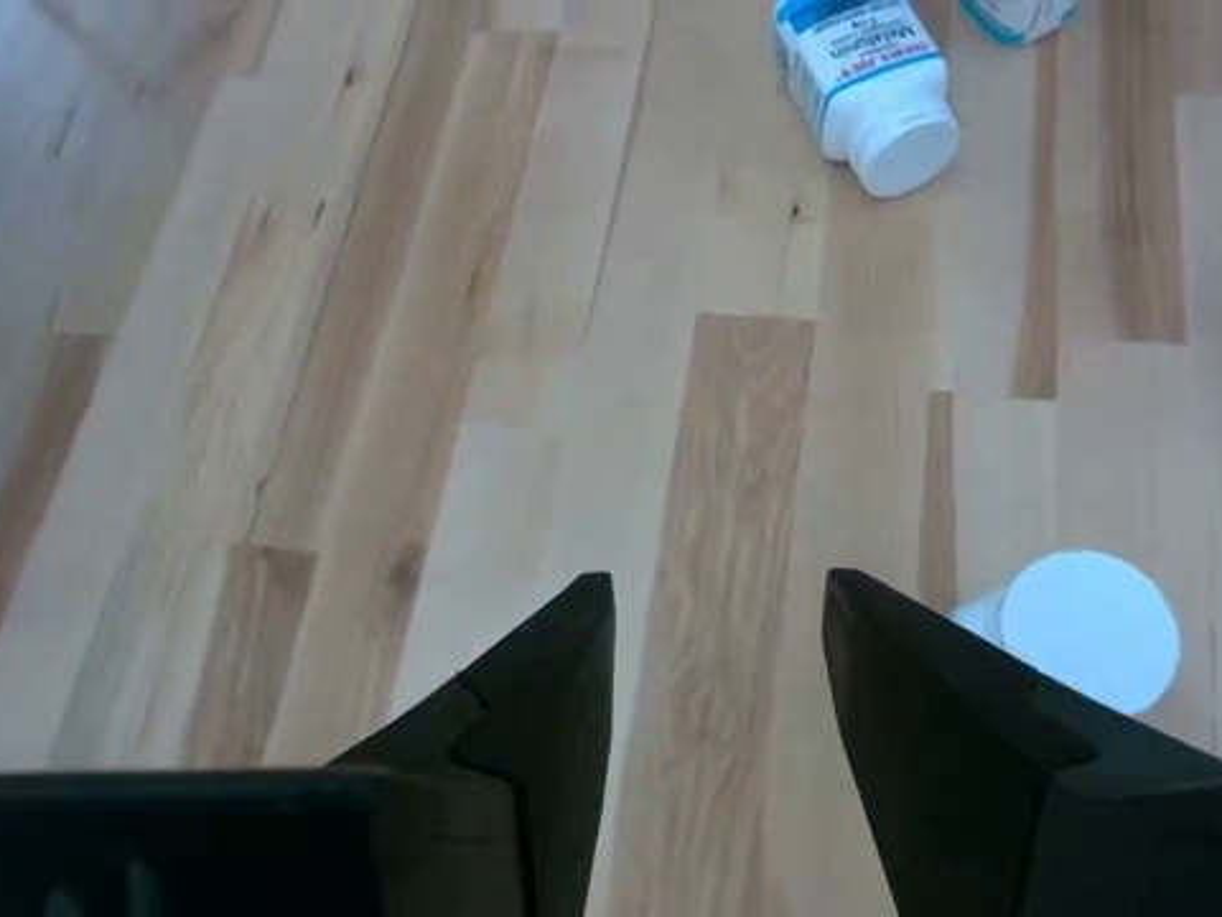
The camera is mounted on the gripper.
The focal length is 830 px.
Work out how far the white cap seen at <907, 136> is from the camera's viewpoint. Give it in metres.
Approximately 0.302 metres.
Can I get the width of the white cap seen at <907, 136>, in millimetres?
Somewhere near 40 millimetres.
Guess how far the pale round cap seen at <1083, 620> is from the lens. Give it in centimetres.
Around 19.1 centimetres.
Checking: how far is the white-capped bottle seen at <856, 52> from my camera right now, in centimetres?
I'd say 31.0 centimetres.
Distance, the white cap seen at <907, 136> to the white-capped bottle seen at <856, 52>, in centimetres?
I get 4.0 centimetres.
